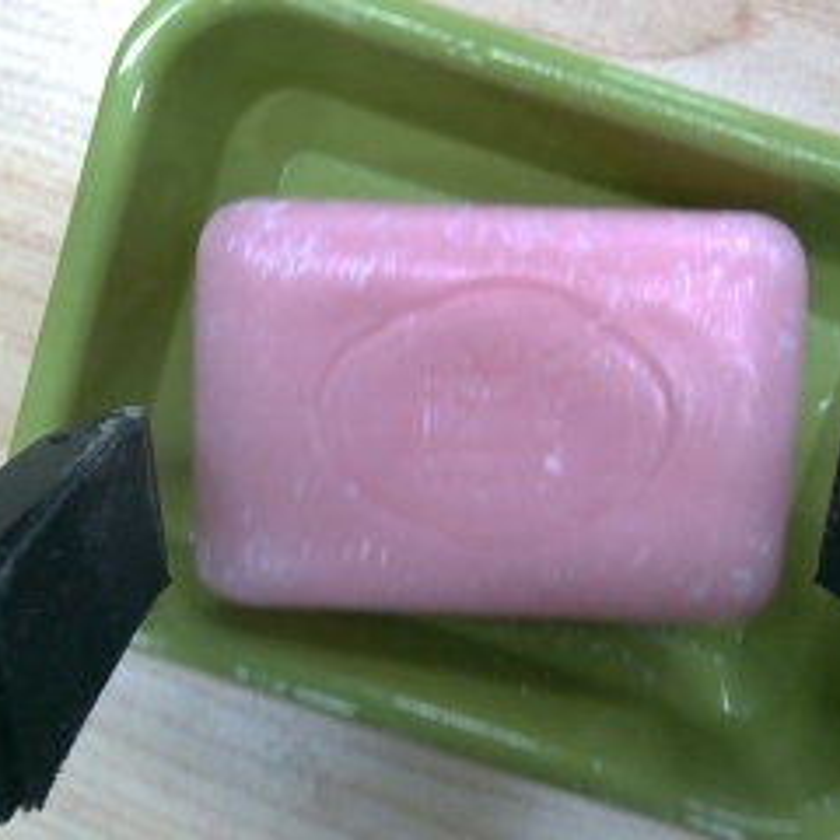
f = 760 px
Give your best guess for how wide the pink soap bar at (498, 411) is. [m] Round it. 0.05 meters
Okay, and how long is the pink soap bar at (498, 411) (m)? Round it. 0.07 meters
How far is the pink soap bar at (498, 411) from me, looking through this camera (m)? Round it. 0.09 meters
